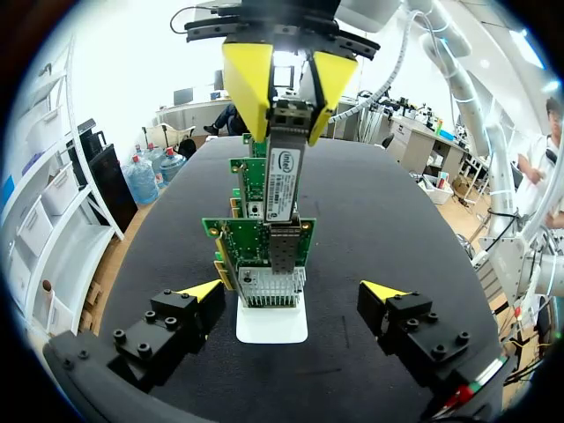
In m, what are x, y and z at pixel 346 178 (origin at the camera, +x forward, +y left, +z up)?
(0.442, -0.139, 0.092)

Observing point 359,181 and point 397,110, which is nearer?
point 359,181

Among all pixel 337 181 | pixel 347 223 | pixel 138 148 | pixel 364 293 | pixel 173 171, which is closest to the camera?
pixel 364 293

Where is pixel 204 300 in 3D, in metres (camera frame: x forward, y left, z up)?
(0.079, 0.043, -0.043)

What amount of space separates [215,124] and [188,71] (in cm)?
134.9

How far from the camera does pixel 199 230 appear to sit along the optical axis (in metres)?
0.285

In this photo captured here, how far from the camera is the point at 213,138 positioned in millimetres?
612

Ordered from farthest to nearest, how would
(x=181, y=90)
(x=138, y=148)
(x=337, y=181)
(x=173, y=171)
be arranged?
1. (x=181, y=90)
2. (x=138, y=148)
3. (x=173, y=171)
4. (x=337, y=181)

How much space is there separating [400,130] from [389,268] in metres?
1.977

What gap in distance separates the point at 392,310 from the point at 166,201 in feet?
1.378

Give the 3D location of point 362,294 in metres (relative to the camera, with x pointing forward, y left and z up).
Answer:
(0.098, -0.043, -0.047)

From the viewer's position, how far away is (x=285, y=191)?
0.083 metres

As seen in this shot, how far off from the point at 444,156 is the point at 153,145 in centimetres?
353.8

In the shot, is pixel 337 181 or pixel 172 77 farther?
pixel 172 77

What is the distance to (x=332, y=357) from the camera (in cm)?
15.7

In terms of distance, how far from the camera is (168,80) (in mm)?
1823

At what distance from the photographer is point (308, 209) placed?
1.121 ft

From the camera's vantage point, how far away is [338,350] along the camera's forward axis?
0.163m

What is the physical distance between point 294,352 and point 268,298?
2.93 inches

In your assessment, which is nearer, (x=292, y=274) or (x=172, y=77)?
(x=292, y=274)

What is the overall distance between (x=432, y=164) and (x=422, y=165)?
0.653ft

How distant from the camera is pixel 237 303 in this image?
0.202 m

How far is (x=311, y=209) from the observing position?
34.2 cm
